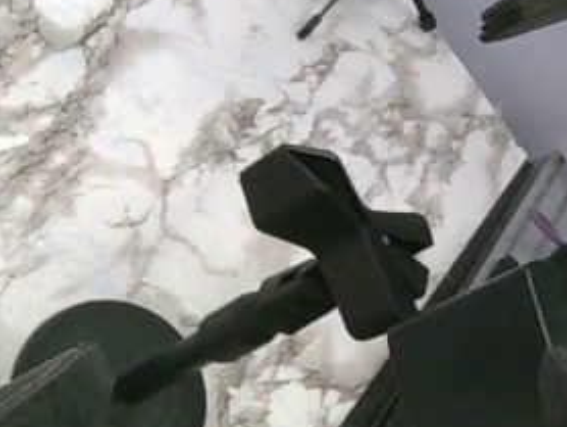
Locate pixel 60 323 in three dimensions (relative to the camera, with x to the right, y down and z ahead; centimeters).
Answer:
(-11.9, 6.0, 43.8)

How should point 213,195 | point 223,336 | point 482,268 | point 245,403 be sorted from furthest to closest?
point 482,268
point 213,195
point 245,403
point 223,336

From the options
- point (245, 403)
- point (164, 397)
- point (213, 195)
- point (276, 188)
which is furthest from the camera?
point (213, 195)

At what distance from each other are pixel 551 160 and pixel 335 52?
31.8 centimetres

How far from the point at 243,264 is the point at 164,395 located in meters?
0.127

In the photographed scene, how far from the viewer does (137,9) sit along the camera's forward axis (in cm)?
58.4

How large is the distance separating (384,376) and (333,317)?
0.060 m

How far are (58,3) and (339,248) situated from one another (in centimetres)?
33.7

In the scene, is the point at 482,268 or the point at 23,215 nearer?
the point at 23,215

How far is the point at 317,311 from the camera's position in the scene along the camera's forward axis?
1.035 ft

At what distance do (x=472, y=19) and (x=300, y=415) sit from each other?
520mm

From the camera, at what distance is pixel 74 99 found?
0.518m

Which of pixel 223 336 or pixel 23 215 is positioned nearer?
pixel 223 336

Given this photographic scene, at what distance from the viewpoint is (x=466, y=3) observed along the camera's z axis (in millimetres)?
859

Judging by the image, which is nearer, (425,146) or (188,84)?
(188,84)

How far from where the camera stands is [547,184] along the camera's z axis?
2.812 feet

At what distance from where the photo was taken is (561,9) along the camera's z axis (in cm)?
21.6

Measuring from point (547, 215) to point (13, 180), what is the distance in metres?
0.565

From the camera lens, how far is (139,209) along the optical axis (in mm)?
514

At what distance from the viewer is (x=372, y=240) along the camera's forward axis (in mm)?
283

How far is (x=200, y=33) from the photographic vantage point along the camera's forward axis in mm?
615

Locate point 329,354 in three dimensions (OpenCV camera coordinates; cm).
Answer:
(3.3, 10.0, 55.9)

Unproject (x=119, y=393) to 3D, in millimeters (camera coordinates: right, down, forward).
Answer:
(-86, 95, 427)
